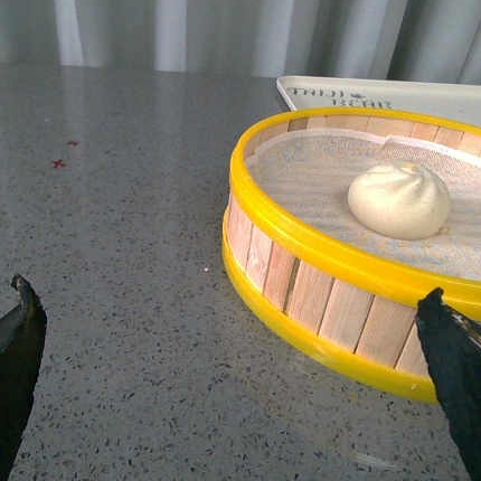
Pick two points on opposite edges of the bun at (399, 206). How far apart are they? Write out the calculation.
Real size ≈ 4.8 cm
Edge pixels: (399, 161), (399, 238)
Apparent size = 238 - 161 = 77 px
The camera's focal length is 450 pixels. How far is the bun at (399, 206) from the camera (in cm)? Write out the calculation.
Depth = focal length * real size / apparent size = 450 * 4.8 / 77 = 28.1 cm
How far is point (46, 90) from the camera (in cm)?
60.0
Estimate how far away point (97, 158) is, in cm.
41.9
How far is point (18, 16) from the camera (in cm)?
67.2
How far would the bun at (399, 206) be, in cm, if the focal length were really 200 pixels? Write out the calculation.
Depth = focal length * real size / apparent size = 200 * 4.8 / 77 = 12.5 cm
